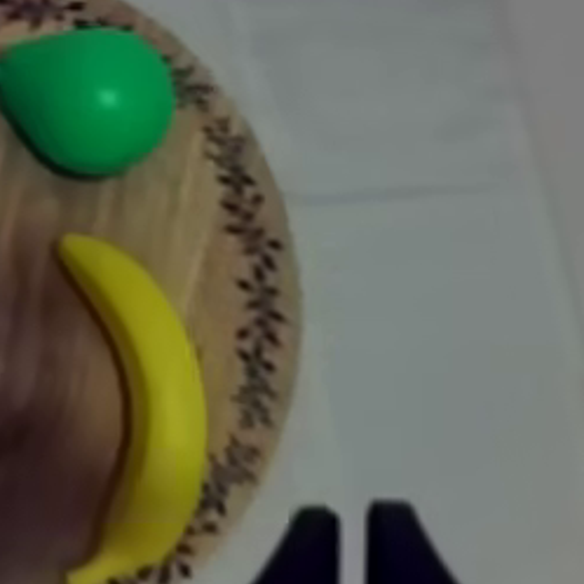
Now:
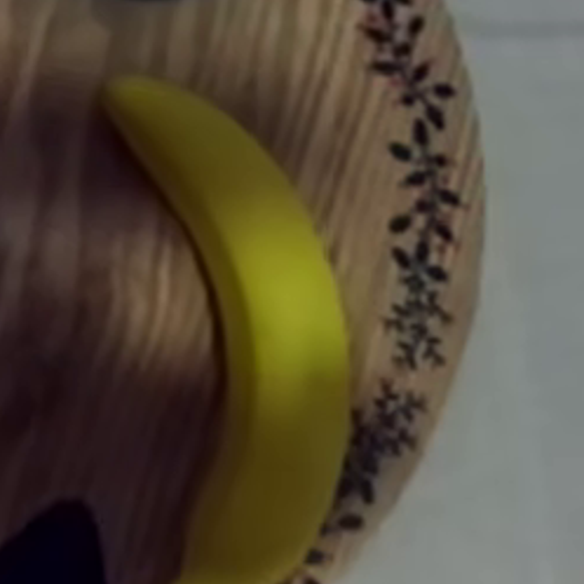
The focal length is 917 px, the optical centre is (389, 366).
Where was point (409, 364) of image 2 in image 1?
[248, 425]
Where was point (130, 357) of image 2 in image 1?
[70, 413]
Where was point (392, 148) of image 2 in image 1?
[239, 283]
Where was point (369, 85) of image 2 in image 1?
[224, 241]
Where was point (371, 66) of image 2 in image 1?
[226, 229]
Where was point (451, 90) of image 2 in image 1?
[279, 244]
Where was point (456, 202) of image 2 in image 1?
[281, 319]
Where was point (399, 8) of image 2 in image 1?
[246, 188]
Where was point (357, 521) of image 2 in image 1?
[214, 527]
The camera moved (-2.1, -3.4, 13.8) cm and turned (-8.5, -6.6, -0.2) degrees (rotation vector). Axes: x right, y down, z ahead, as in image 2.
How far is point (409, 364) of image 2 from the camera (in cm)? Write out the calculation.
Match in image 1: (248, 425)
Lens distortion: small
Without the rotation = (248, 425) rotated by (8.5, 6.6, 0.2) degrees = (355, 288)
Parallax in y = 288 - 364 = -76 px
Pixels from centre = 288 - 366 = -78 px
Depth = (focal length · move down - pixels from centre · move ahead) / parallax = (917 · (-3.4) - (-78) · 13.8) / (-76) = (-3117.8 - (-1076.4)) / (-76) = -2041.4 / (-76) = 26.9 cm
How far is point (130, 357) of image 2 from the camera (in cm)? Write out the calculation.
Match in image 1: (70, 413)
Lens distortion: too large to triangulate
Depth by eye ≈ 23.8 cm
